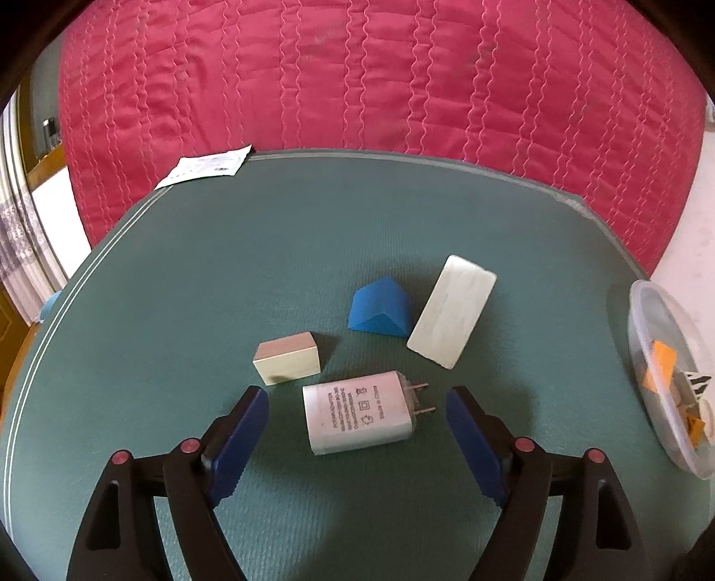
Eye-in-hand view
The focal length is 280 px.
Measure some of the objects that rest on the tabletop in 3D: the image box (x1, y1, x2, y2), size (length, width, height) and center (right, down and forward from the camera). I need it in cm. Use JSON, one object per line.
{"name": "small wooden block", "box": [253, 332, 321, 386], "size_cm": [3.1, 1.8, 2.1], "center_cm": [-3.5, 3.4, 13.3]}
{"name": "white rectangular block", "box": [407, 255, 497, 369], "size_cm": [4.3, 3.0, 4.0], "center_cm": [5.2, 1.3, 14.6]}
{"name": "blue triangular block", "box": [348, 277, 413, 337], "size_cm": [3.6, 2.7, 1.9], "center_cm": [1.4, 1.1, 16.0]}

